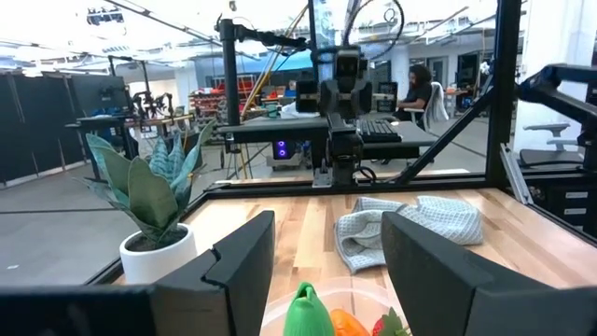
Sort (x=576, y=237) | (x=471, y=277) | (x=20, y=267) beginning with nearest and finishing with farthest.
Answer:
(x=471, y=277), (x=576, y=237), (x=20, y=267)

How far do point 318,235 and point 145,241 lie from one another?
1.037 feet

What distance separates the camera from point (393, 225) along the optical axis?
9.3 centimetres

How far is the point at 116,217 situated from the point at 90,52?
3177 millimetres

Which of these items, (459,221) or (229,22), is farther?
(229,22)

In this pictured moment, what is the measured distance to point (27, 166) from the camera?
4234mm

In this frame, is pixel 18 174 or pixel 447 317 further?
pixel 18 174

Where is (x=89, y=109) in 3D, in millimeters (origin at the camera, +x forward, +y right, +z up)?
(4549, -3226, 933)

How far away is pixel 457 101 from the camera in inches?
192.11

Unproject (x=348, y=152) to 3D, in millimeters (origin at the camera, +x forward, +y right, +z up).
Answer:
(759, 118, 46)

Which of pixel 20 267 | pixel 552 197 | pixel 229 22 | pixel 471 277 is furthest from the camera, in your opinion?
pixel 20 267

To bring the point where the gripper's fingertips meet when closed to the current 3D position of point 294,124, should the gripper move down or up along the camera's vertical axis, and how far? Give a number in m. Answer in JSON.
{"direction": "up", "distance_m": 0.225}

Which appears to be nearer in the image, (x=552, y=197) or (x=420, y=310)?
(x=420, y=310)

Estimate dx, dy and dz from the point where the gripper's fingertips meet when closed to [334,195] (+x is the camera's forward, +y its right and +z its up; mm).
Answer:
(723, 81, -48)

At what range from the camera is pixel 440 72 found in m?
4.85

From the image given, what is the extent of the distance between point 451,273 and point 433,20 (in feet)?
18.20

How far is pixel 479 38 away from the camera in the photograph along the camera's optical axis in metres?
4.63

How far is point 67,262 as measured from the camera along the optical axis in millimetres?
2322

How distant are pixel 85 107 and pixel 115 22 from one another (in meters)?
1.44

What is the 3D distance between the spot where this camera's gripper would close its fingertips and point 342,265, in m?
0.43

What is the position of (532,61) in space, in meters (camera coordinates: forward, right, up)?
(3.429, 2.653, 1.261)

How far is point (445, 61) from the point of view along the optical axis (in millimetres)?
4787

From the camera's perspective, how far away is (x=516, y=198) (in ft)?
2.36

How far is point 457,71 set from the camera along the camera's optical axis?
15.790ft

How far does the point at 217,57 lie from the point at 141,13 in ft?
4.33

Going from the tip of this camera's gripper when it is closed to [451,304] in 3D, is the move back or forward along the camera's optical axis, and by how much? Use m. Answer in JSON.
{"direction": "back", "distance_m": 0.045}

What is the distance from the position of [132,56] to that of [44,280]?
13.043 feet
